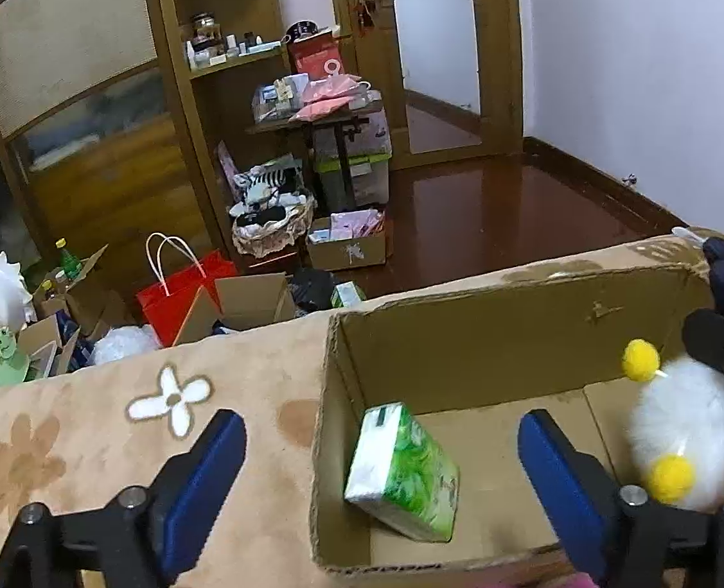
Operator: What's the range from the camera to the spot at pixel [420, 448]? Measure in cm. Roughly is fine. Answer in JSON.
Robot: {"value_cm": 19}
Operator: What distance is the spot at pixel [313, 463] from the camera at? Measure in cm. Roughly is fine. Answer in JSON.
Robot: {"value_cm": 15}
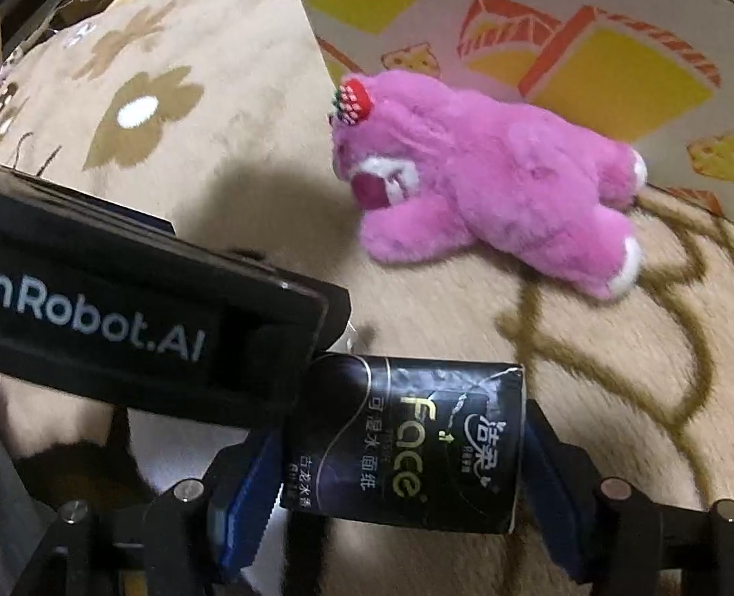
Operator: What's the range from the camera to the spot at pixel [664, 189]? Measure in cm. Roughly is fine. Answer in JSON.
Robot: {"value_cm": 13}
Operator: What distance is the spot at pixel [148, 60] from the camera at? Measure in cm. Roughly is fine. Answer in JSON.
Robot: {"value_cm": 30}
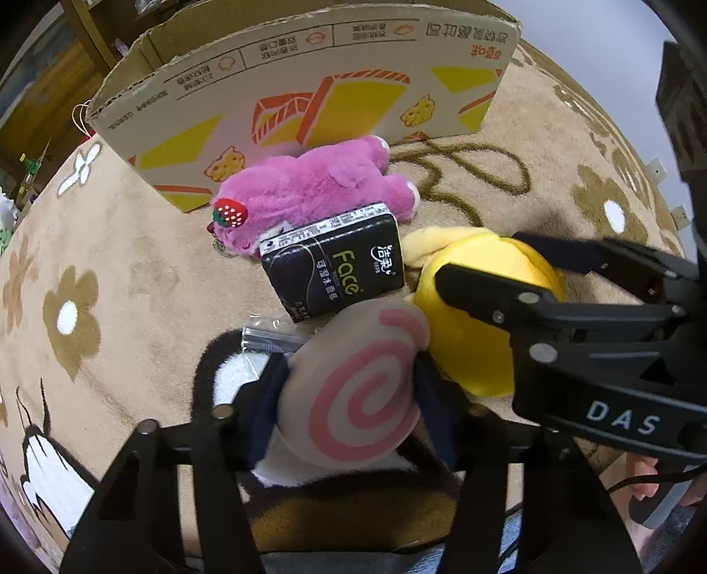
Operator: What's the range from the camera to the spot at pixel [246, 145]? Measure in cm. Roughly is fine. Answer in JSON.
Robot: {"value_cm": 13}
Operator: What distance is the spot at pixel [221, 296] from the camera at? Measure in cm. Roughly is fine. Answer in JSON.
Robot: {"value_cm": 16}
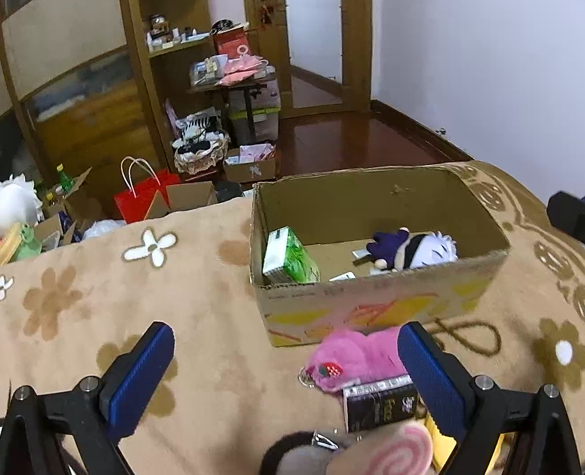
Operator: What's the range from the camera to the spot at pixel [131, 190]? Measure in cm. Roughly is fine. Answer in JSON.
Robot: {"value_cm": 81}
Operator: What distance is the spot at pixel [197, 436] from the camera at? Measure in cm. Roughly is fine. Answer in JSON.
Robot: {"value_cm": 20}
